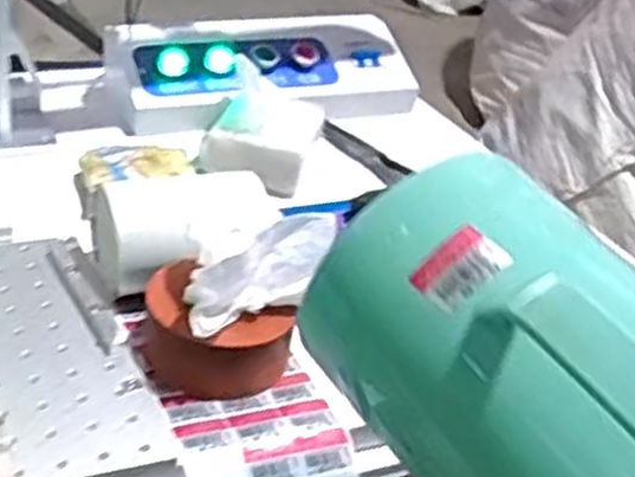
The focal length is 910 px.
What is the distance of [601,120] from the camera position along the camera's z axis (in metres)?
1.108

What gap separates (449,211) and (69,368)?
27.3 cm

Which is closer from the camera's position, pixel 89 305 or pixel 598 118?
pixel 89 305

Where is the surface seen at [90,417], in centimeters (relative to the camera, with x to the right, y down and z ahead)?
(-13.6, 10.7, 53.0)

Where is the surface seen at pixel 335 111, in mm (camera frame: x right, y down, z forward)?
(15, -130, 959)

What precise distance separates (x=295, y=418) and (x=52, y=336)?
0.547 ft

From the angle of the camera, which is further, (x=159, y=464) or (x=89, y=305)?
(x=89, y=305)

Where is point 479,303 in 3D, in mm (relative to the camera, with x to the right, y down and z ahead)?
(60, 25, 360)

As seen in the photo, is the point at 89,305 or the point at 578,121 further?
the point at 578,121

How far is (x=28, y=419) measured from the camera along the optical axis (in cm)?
52.0

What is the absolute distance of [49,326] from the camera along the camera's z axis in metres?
0.591

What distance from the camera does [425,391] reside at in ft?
1.280

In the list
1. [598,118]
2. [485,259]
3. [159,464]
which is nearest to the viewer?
[485,259]

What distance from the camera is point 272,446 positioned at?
21.61 inches

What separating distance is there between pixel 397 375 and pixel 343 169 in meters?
0.470

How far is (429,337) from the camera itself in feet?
1.289

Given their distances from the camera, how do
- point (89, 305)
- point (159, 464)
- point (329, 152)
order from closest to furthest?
point (159, 464) → point (89, 305) → point (329, 152)

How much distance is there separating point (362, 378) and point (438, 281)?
6.3 centimetres

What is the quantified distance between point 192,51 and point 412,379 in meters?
0.585

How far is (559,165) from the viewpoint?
1.120 meters

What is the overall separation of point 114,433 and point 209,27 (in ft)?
1.754

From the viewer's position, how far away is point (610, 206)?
3.528ft

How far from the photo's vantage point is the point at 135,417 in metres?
0.535
